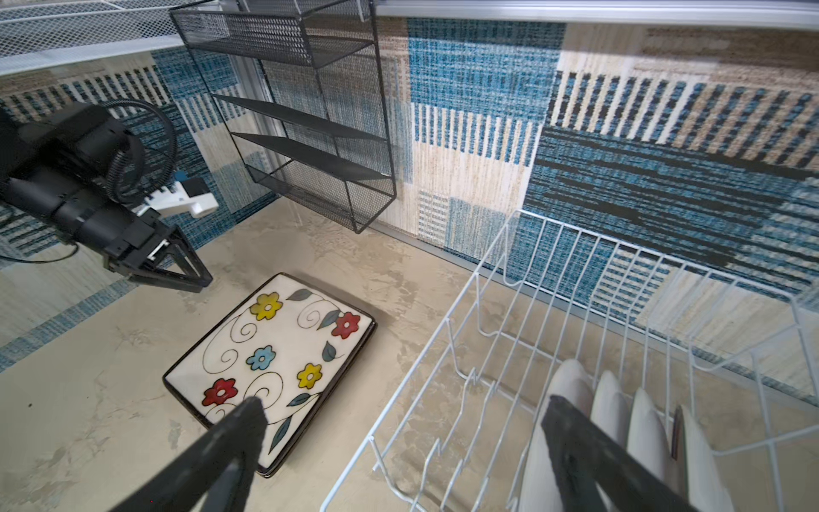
Looking down the gripper's axis, how far ahead of the tips is the flowered square plate seen at 280,350 in inches? Digits only.
Answer:
9.9
Compute the lateral displacement of the flowered square plate seen at 280,350 from the center of the fingertips. I need it in inches. Digits only. Use signs: + is right.
Answer:
-7.3
